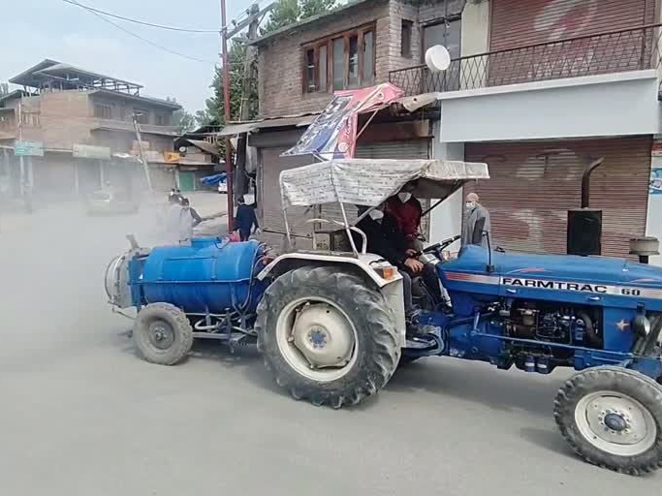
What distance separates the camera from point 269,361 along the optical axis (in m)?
4.79

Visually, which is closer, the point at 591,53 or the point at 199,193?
the point at 591,53

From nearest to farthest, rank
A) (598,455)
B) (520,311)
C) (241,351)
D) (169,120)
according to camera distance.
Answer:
(598,455) < (520,311) < (241,351) < (169,120)

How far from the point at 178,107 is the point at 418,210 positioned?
48.9m

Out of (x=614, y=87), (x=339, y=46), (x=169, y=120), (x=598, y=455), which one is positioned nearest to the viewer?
(x=598, y=455)

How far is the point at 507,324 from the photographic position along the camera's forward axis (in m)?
4.42

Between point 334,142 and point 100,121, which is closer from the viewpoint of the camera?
point 334,142

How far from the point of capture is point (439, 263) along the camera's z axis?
476cm

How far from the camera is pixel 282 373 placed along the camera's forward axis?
15.5 ft

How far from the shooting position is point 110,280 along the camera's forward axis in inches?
239

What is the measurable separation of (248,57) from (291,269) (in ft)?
51.7

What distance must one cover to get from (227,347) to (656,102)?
7.76m

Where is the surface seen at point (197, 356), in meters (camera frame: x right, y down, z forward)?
(-1.45, 1.19, 5.86)

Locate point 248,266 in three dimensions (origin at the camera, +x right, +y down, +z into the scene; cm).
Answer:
(-86, 20, 563)

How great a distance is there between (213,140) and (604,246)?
1369 cm

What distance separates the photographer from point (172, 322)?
5.51m

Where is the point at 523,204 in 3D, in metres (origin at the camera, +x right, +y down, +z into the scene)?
(3.93, -0.88, 11.05)

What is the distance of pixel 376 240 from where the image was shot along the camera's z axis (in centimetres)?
509

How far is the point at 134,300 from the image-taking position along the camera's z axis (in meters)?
6.13

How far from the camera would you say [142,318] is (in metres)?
5.66

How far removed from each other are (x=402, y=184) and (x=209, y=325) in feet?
9.00

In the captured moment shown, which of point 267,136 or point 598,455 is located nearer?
point 598,455

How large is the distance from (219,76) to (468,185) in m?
24.8
